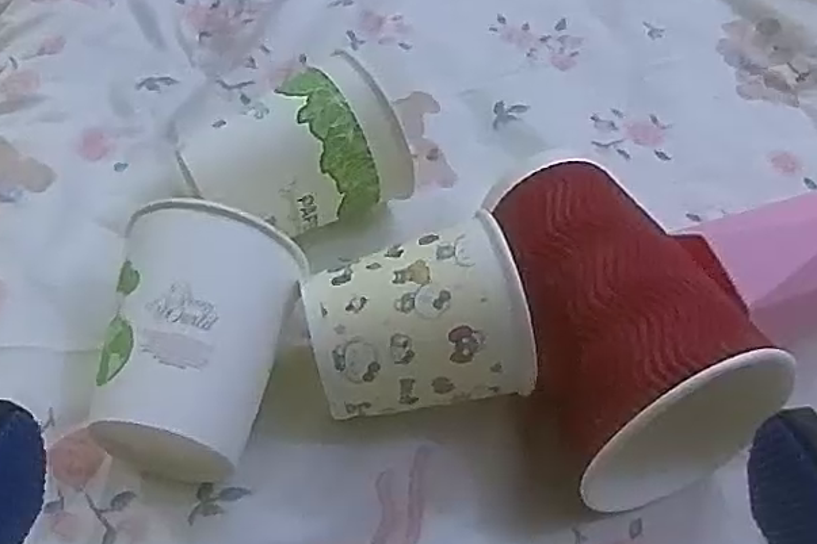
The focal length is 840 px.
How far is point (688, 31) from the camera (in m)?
0.492
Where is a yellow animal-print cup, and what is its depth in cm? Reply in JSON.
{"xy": [417, 321], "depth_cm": 26.7}
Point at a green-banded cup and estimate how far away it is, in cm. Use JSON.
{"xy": [302, 152], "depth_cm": 31.9}
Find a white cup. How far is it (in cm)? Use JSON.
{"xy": [194, 341], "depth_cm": 25.4}
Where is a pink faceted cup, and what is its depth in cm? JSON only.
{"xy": [790, 260], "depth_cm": 30.5}
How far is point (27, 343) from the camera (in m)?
0.287
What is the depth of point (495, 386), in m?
0.275
